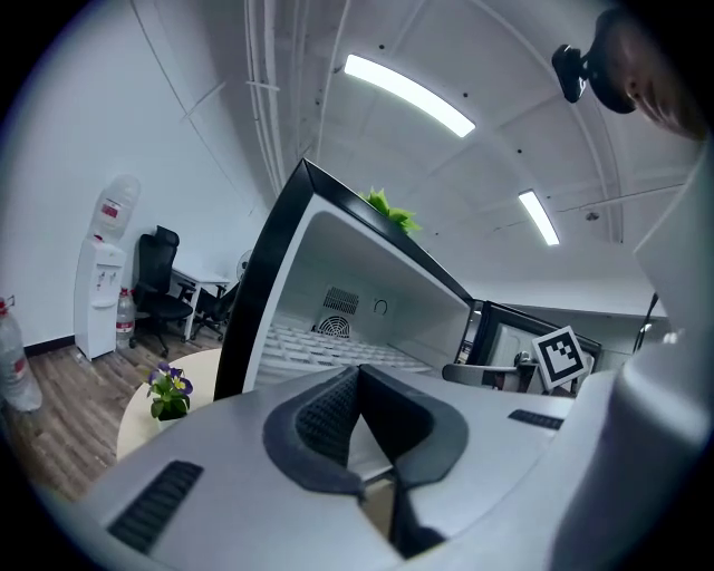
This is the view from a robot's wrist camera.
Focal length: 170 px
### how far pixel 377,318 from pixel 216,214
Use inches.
It's about 121.1 inches.

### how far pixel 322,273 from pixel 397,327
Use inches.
It's about 10.3 inches.

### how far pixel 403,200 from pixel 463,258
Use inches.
It's about 96.1 inches.

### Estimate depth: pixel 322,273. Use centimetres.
About 35.3 centimetres from the camera.

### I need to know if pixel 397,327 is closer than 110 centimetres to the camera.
Yep.

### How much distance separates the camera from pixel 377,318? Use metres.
Estimated at 0.457 metres.

